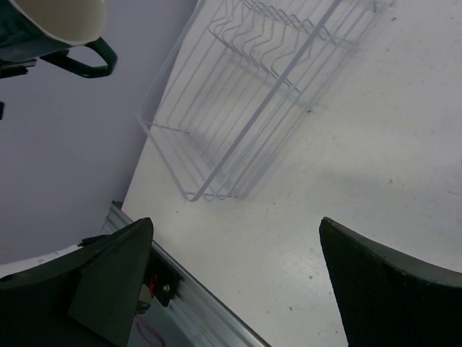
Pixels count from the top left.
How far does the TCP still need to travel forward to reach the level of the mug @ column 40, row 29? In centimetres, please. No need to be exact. 11
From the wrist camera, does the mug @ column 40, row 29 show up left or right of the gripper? left
